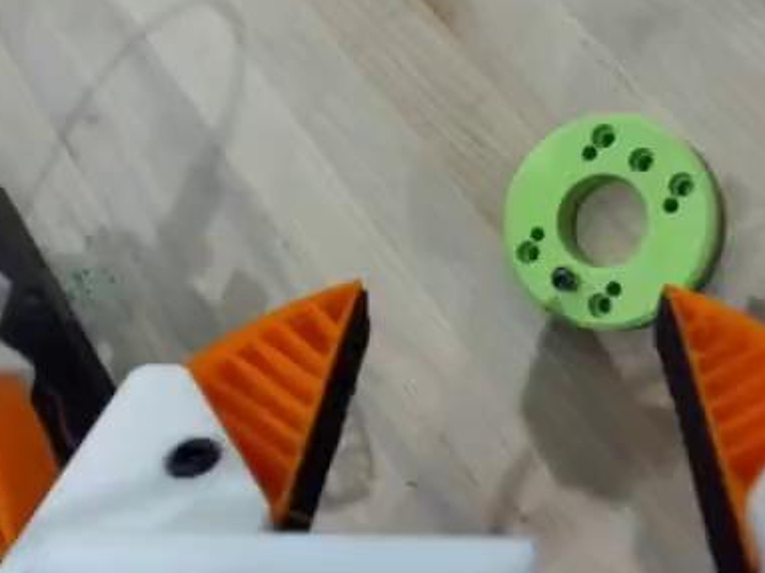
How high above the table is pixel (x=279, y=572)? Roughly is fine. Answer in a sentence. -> Its height is 232 mm.
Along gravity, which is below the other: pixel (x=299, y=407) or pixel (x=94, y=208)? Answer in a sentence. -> It's pixel (x=94, y=208).
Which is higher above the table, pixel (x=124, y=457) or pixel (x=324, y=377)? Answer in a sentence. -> Pixel (x=124, y=457) is higher.
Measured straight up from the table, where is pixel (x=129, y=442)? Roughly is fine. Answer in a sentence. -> Its height is 219 mm.
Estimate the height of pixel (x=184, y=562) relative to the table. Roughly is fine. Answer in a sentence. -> It's 235 mm up.
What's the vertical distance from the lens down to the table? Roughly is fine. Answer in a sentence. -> The camera is at 306 mm.
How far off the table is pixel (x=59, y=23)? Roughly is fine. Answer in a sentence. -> It's 0 mm up.
